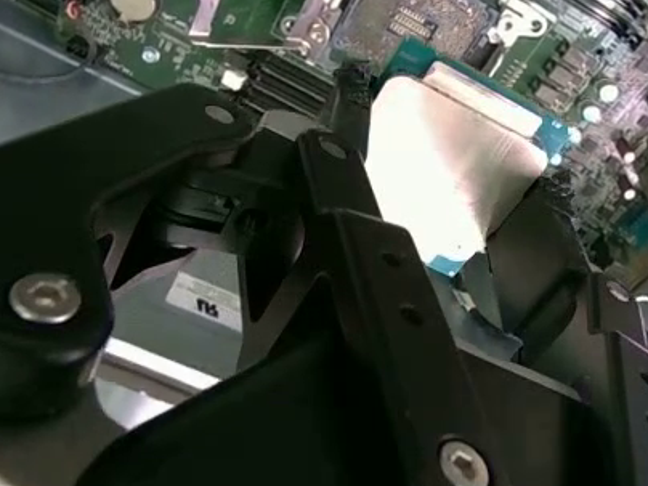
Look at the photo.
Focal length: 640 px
Question: What distance separates point [337, 133] from the camera, in inches?
Answer: 4.7

Question: Tell which is farther away: point [405, 182] or point [244, 485].
Answer: point [405, 182]

Question: Tell me the distance from the viewpoint to point [5, 175]. Report lengths in inches.
Answer: 3.0

Question: Point [259, 148] is how far from the camera, in inches?
Answer: 4.3

Question: So how far away from us is point [300, 141] in this picture, in inches?
Answer: 4.3

